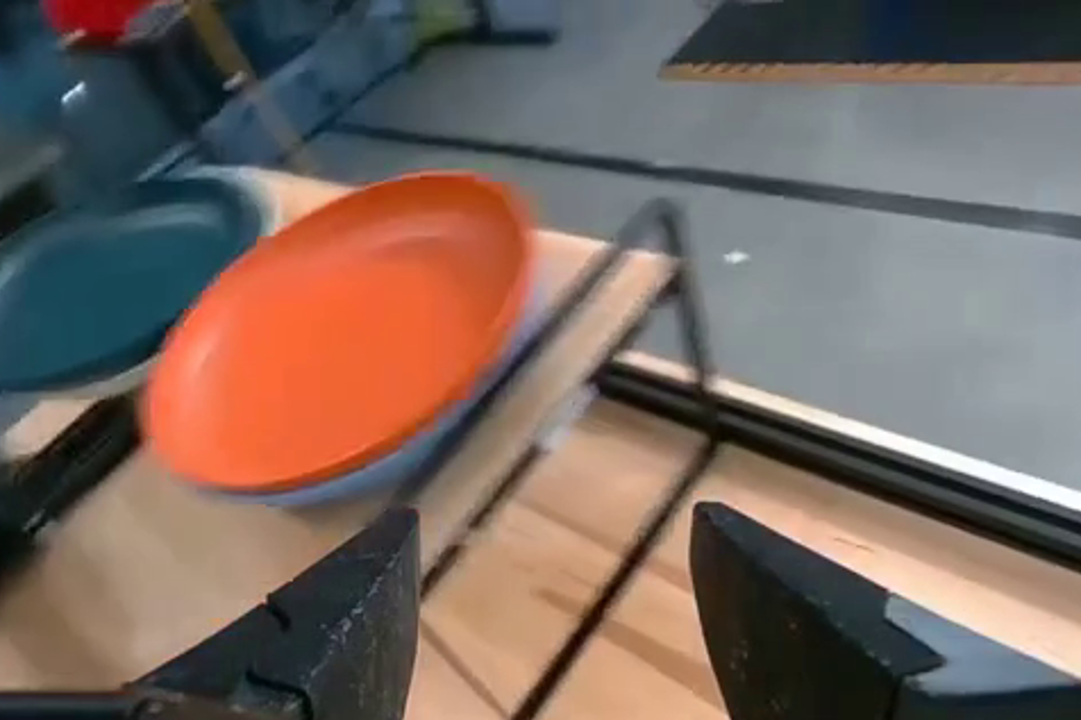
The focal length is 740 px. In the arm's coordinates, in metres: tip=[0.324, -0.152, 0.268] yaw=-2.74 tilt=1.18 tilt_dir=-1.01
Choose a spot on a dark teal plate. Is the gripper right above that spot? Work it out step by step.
Dark teal plate: at (57, 316)
Where the gripper would land: below the image
Gap right in the image ≈ -0.319 m
Gap up in the image ≈ 0.291 m
Image right, in the arm's axes = (cos(yaw), sin(yaw)) = (cos(-2.74), sin(-2.74)) = (-0.920, -0.391)
Image up, in the arm's axes = (-sin(yaw), cos(yaw)) = (0.391, -0.920)
Move = gap right * image right + gap up * image up = -0.319 * (-0.920, -0.391) + 0.291 * (0.391, -0.920) = (0.407, -0.143) m
Target = tip + move = (0.324, -0.152) + (0.407, -0.143) = (0.731, -0.295) m
Length of the move = sqrt(0.407^2 + (-0.143)^2) = 0.431 m
Lined up (within 0.02 m)? 0.431 >= 0.02, so no
